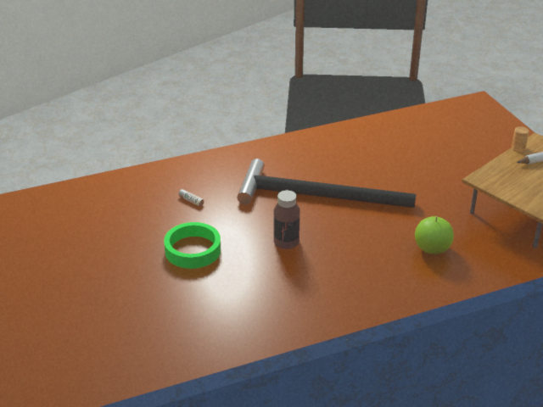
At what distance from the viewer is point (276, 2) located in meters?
4.438

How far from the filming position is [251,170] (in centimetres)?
164.8

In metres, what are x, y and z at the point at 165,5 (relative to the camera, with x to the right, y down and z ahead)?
(-0.471, -0.876, 3.979)

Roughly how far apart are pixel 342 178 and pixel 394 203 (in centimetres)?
12.8

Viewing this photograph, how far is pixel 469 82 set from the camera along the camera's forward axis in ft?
12.866

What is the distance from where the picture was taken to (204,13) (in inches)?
163.47

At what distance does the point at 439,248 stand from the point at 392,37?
2.959 meters

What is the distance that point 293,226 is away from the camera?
1482mm

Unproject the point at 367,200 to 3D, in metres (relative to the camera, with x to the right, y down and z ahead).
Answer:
(0.171, -0.005, 1.601)

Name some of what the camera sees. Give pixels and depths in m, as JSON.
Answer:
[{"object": "cylinder", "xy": [520, 139], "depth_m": 1.590}, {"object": "hammer", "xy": [317, 189], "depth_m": 1.611}]

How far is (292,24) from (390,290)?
10.331 feet

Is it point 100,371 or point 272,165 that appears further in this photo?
point 272,165

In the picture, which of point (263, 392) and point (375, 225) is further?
point (375, 225)

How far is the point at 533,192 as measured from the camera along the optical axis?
4.949 ft

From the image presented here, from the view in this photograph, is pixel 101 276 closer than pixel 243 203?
Yes

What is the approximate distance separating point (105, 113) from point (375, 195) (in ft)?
7.601

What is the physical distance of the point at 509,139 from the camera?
5.853 ft

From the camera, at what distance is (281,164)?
171.1cm
